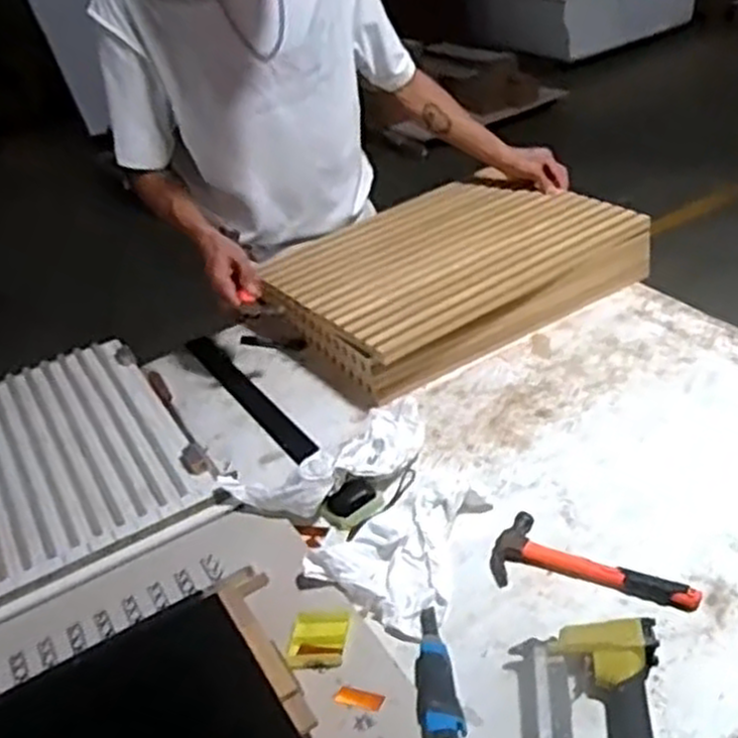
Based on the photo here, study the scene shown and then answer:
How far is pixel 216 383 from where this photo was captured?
141.7 cm

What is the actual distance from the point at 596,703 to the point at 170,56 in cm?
121.3

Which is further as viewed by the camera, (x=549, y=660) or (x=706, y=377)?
(x=706, y=377)

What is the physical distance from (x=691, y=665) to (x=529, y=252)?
839 mm

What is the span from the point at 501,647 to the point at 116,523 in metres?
0.56

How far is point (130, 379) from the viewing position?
1.46m

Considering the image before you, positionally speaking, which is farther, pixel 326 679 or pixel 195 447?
pixel 195 447

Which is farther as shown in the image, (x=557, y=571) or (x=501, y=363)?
(x=501, y=363)

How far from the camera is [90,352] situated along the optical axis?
158.7 centimetres

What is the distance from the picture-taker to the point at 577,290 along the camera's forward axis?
135.4cm

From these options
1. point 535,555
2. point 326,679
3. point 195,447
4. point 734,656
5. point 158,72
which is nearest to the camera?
point 734,656

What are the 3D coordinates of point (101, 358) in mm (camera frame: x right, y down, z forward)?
(-471, -4, 1555)

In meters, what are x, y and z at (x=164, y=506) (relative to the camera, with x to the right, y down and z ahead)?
(-0.268, 0.193, 1.104)

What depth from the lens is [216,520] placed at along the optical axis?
1.04 metres

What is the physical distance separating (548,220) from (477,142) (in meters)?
0.28

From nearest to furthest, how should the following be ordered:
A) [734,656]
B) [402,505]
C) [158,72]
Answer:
1. [734,656]
2. [402,505]
3. [158,72]

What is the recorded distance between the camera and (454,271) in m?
1.43

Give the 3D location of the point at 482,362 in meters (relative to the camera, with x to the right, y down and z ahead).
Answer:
(0.195, -0.008, 1.316)

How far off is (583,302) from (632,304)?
8.8 centimetres

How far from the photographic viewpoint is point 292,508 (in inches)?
41.25

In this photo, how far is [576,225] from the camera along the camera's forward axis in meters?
1.42

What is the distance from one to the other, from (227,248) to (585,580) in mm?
815

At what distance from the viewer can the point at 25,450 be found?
4.438ft
